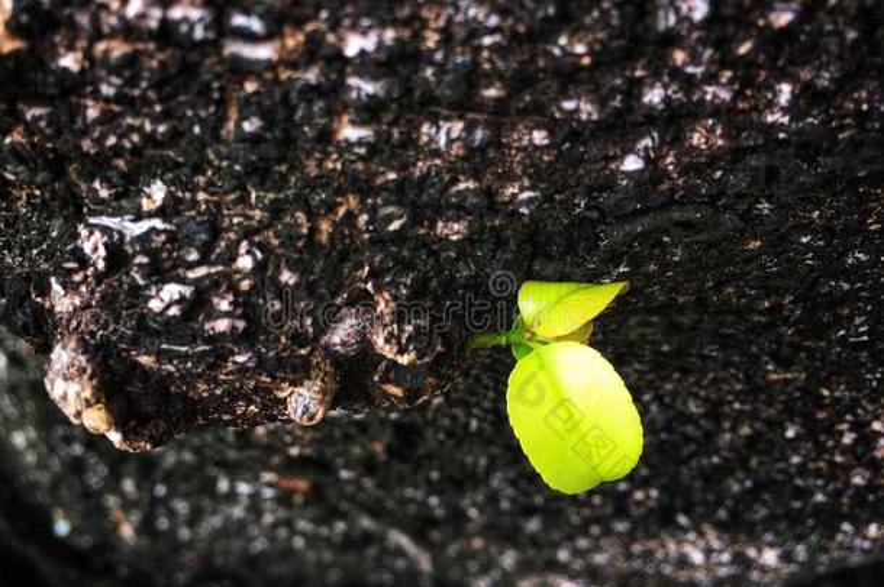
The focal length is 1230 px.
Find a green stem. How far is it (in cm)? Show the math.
Location: (505, 339)
Edge pixels: (470, 339), (545, 339)
Size in the image = 545 - 470 = 75 px
Actual size ≈ 1.9 cm
Depth = focal length × actual size / size in the image = 1230 × 1.9 / 75 = 31.2 cm
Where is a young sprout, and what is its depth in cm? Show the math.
Location: (567, 389)
Edge pixels: (542, 281), (591, 487)
Size in the image = √((591 - 542)² + (487 - 281)²) = 212 px
Actual size ≈ 5.1 cm
Depth = focal length × actual size / size in the image = 1230 × 5.1 / 212 = 29.6 cm
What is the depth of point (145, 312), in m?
0.296
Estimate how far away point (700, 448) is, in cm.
40.8
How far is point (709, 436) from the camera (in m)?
0.402
